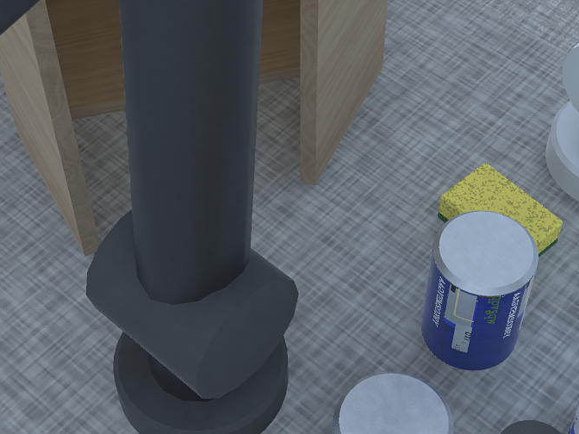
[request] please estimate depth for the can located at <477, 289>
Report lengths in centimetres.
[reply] 82.0 centimetres
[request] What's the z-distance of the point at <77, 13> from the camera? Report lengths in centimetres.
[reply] 112.6 centimetres
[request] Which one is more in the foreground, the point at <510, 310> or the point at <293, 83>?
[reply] The point at <510, 310>
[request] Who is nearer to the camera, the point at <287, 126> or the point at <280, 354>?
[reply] The point at <280, 354>
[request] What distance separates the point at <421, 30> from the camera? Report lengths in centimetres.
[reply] 112.9 centimetres
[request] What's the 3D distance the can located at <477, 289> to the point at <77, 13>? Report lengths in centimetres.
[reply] 50.9 centimetres
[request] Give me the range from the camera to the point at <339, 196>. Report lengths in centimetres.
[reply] 100.8 centimetres
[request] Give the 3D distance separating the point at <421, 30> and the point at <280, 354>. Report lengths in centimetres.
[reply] 39.7 centimetres
